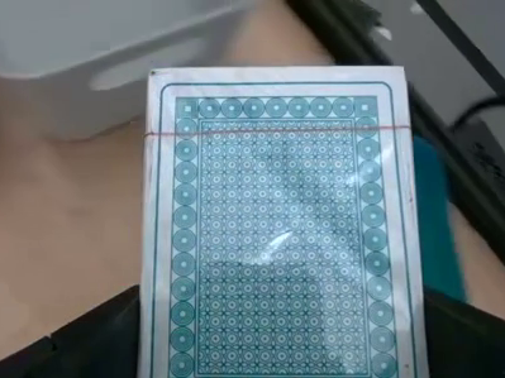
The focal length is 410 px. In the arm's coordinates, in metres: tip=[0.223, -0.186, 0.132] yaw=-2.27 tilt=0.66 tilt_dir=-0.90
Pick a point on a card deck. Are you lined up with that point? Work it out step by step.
Card deck: pixel (276, 247)
Where the gripper would land, going straight down: (273, 298)
Offset right in the image ≈ -0.003 m
Offset up in the image ≈ 0.010 m
Image right, in the arm's axes = (cos(yaw), sin(yaw)) = (cos(-2.27), sin(-2.27)) = (-0.644, -0.765)
Image up, in the arm's axes = (-sin(yaw), cos(yaw)) = (0.765, -0.644)
Move = offset right * image right + offset up * image up = -0.003 * (-0.644, -0.765) + 0.010 * (0.765, -0.644) = (0.010, -0.004) m
Target = tip + move = (0.223, -0.186) + (0.010, -0.004) = (0.233, -0.190) m
Length of the move = sqrt(0.010^2 + (-0.004)^2) = 0.011 m
Lined up (within 0.02 m)? 0.011 < 0.02, so yes
